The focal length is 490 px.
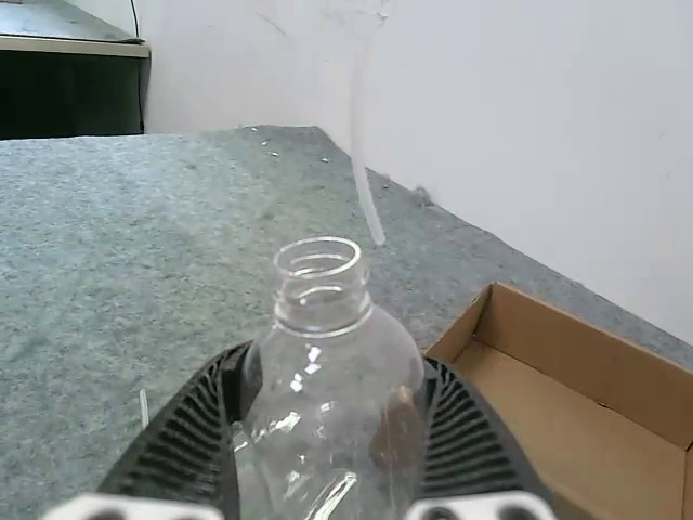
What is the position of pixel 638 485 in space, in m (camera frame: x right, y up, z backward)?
(0.164, -0.131, -0.285)

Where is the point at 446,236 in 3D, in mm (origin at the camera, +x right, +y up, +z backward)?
(99, 26, -535)

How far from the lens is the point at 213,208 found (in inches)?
19.62

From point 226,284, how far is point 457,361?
0.19 meters

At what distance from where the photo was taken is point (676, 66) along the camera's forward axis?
396 millimetres

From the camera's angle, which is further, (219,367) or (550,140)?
(550,140)

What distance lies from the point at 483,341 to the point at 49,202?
1.324 feet

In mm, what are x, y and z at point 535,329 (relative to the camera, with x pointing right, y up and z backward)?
(127, -49, -348)

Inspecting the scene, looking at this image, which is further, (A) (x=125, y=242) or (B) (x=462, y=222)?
(B) (x=462, y=222)

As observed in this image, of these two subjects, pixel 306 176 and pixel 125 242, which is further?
pixel 306 176

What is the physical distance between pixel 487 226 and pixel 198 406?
19.78 inches

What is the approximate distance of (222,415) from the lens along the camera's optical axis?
0.332ft

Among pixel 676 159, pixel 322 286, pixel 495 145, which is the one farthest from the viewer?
pixel 495 145

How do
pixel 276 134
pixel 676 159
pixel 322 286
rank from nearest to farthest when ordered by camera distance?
pixel 322 286
pixel 676 159
pixel 276 134

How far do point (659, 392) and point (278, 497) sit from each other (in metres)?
0.29

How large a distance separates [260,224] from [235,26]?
0.56 m

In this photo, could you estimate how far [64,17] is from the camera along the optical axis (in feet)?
4.46

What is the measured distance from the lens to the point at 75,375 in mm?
286

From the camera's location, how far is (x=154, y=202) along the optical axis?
1.602 ft

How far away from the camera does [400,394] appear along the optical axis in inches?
4.27

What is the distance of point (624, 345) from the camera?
0.32m

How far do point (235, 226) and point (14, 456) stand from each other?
0.28m

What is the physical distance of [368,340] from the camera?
0.362ft
